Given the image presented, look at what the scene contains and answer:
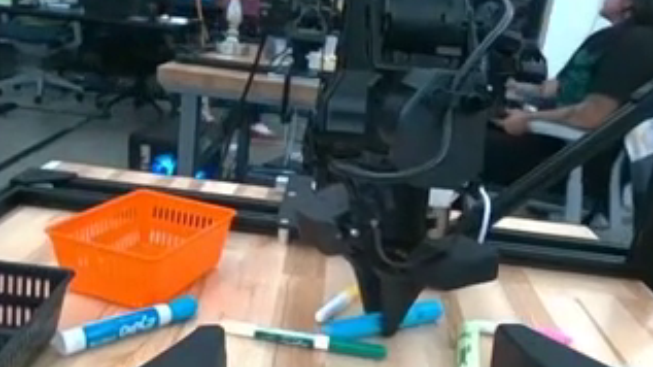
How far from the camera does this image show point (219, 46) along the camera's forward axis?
2334 mm

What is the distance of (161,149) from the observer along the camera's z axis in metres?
2.630

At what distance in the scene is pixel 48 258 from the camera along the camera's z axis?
62.6 centimetres

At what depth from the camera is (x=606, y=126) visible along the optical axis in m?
0.717

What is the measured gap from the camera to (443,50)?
498mm

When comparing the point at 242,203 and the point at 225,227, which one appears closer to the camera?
the point at 225,227

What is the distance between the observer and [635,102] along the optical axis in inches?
28.07

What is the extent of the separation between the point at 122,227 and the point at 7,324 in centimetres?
19.5

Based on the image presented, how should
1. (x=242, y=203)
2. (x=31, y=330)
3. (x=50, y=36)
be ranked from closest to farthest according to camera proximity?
1. (x=31, y=330)
2. (x=242, y=203)
3. (x=50, y=36)

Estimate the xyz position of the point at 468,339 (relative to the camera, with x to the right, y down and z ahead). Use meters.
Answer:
(0.121, 0.133, 0.563)

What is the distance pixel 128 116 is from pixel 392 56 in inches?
169.28

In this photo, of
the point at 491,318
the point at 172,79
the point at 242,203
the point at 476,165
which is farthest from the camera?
the point at 172,79

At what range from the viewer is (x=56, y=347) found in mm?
472

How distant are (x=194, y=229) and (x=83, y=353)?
0.214 m

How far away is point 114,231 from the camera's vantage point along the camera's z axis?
25.95 inches

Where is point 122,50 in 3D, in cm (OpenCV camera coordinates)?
(-137.0, -88.3, 452.1)

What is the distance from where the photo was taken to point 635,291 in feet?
2.411

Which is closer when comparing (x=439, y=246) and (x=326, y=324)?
(x=439, y=246)

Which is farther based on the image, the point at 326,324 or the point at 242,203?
the point at 242,203

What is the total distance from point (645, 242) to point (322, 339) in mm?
432

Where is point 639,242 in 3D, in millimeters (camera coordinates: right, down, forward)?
(353, 67, 759)

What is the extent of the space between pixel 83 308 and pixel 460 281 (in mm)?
309

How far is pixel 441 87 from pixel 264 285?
0.896 feet
